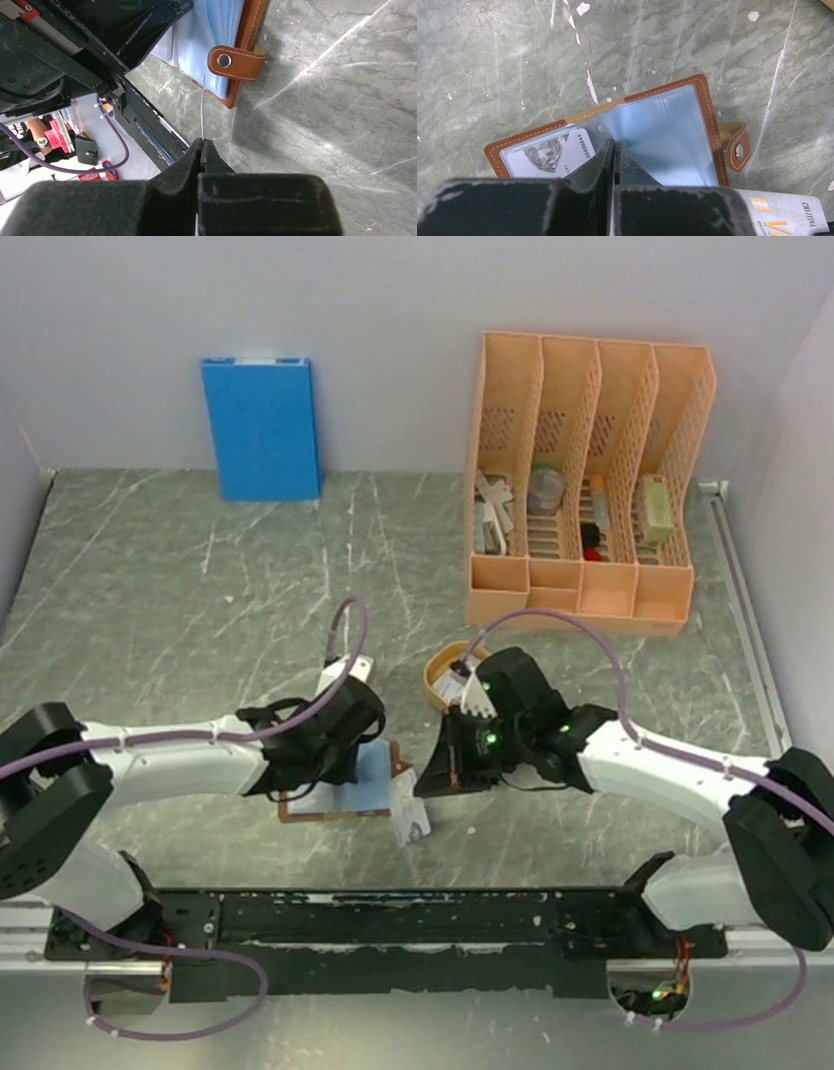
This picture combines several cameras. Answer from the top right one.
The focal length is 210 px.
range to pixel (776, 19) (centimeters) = 14
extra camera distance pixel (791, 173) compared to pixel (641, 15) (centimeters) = 4
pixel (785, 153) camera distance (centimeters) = 17
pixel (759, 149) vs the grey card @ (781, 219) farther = pixel (759, 149)
